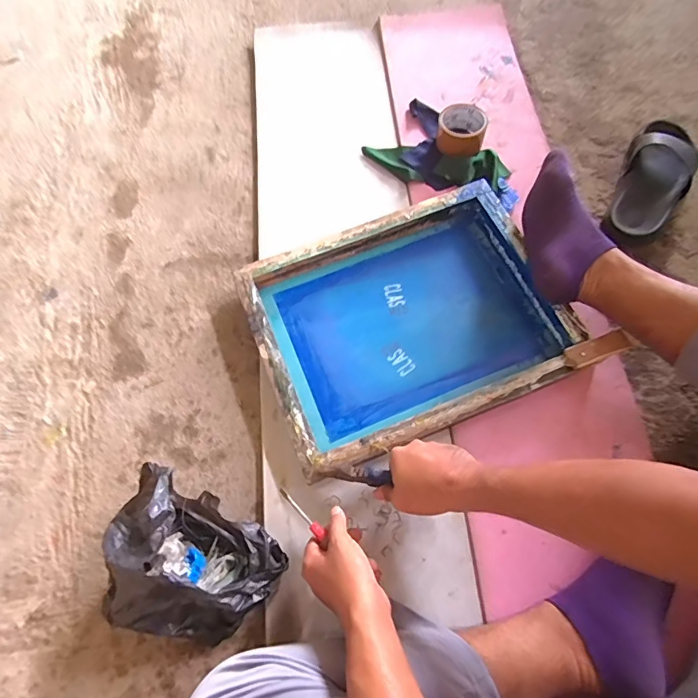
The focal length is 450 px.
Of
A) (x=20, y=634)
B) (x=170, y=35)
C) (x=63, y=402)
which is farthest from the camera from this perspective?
(x=170, y=35)

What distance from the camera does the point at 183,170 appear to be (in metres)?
0.866

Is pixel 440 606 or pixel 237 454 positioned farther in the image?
pixel 237 454

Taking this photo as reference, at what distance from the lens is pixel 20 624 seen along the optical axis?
22.95 inches

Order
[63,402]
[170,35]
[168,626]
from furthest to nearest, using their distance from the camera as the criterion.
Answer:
[170,35], [63,402], [168,626]

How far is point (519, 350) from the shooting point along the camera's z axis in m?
0.686

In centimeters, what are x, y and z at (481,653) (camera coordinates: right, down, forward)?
(14.4, 32.9, 48.8)

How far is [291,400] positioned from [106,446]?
29.1 cm

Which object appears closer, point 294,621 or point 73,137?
point 294,621

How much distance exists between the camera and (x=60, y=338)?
74.0 cm

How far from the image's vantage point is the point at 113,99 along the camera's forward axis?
94.4 centimetres

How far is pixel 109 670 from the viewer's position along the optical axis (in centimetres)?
56.6

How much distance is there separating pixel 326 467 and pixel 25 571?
0.437 metres

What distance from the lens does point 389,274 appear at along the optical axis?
2.452 ft

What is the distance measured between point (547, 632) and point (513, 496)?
20.4cm

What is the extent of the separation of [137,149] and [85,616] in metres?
0.806

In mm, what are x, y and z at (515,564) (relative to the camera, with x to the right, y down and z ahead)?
(214, 277, 582)

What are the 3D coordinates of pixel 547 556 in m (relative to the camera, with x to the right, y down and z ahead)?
(0.253, 0.265, 0.578)

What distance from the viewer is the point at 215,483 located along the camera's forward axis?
2.134 ft

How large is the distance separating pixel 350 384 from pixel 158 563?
1.143 ft

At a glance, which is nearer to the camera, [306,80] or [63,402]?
[63,402]

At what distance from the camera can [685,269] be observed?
0.734m

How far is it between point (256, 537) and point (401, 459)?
0.215 meters
